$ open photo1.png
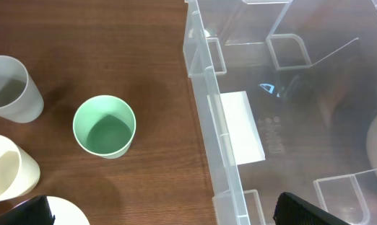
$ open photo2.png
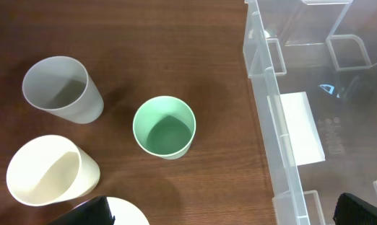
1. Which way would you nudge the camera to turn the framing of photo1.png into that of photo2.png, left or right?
left
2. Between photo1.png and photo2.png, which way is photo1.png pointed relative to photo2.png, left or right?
right
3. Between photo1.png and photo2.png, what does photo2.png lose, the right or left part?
right
